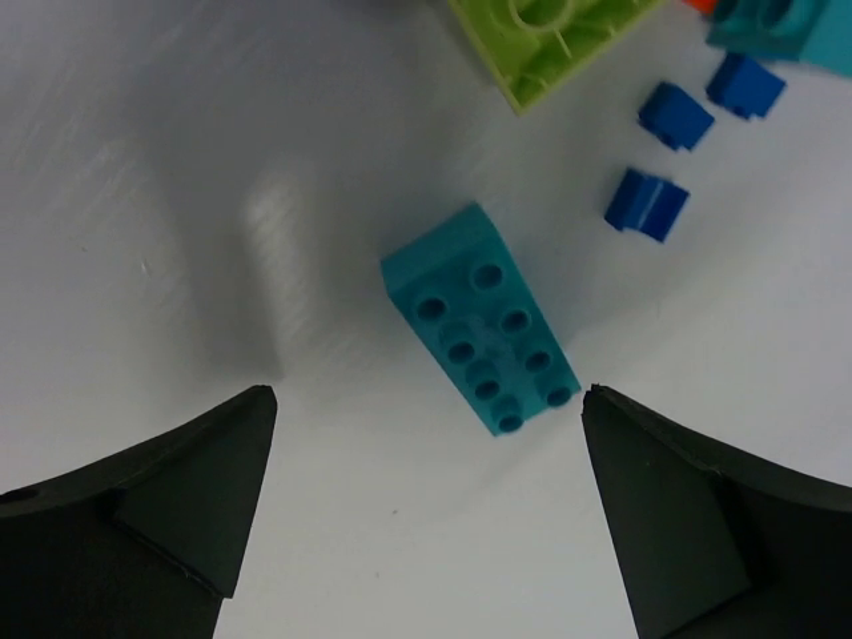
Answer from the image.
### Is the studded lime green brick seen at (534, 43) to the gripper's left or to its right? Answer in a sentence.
Relative to the end effector, the studded lime green brick seen at (534, 43) falls on the right.

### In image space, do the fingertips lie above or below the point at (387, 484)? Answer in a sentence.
The fingertips appear above the point at (387, 484) in the picture.

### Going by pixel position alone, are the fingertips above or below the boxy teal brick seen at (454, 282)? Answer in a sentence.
In the photo, the fingertips are below the boxy teal brick seen at (454, 282).

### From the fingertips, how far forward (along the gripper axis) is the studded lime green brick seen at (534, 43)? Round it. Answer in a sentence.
The fingertips would come level with the studded lime green brick seen at (534, 43) after a forward move of 3 cm.

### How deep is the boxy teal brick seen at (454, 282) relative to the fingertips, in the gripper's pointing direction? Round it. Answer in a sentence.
Only counting the approach direction, the boxy teal brick seen at (454, 282) is forward of the fingertip plane by 1 cm.

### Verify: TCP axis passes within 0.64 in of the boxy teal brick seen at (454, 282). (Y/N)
N

